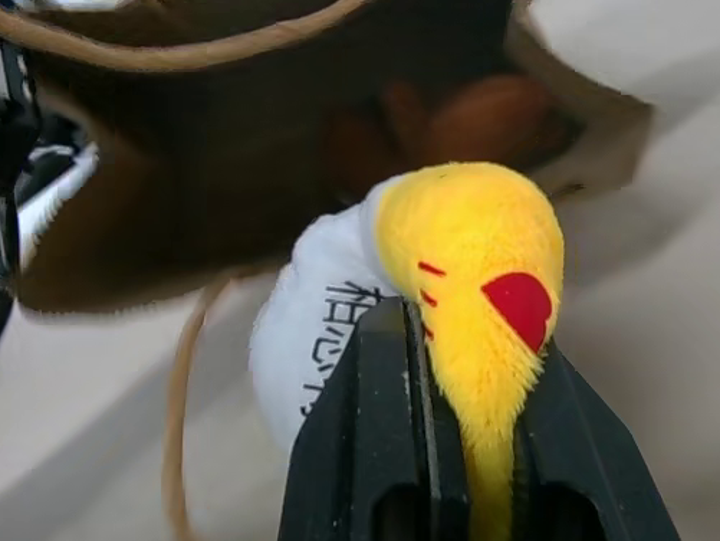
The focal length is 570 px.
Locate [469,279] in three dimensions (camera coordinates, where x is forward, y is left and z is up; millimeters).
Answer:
(69, -13, -1)

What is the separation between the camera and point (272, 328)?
0.122 m

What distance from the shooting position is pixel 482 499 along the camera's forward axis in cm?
6.1

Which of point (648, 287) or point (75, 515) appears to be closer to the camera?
point (648, 287)

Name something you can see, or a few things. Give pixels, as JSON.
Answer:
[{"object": "brown toy", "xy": [486, 120]}]

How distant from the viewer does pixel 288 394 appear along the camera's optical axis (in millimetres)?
113

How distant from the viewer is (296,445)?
2.51 inches

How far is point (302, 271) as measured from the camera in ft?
0.398

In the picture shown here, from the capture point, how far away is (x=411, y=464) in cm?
5.7

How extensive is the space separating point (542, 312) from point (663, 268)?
0.157 meters

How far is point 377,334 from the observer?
0.073m

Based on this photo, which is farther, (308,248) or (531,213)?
(308,248)

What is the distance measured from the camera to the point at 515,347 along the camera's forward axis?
6.5 centimetres

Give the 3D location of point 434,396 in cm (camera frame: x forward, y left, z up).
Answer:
(6.5, -0.9, -1.4)

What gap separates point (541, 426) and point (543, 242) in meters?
0.024

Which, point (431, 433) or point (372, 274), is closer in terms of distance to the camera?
point (431, 433)
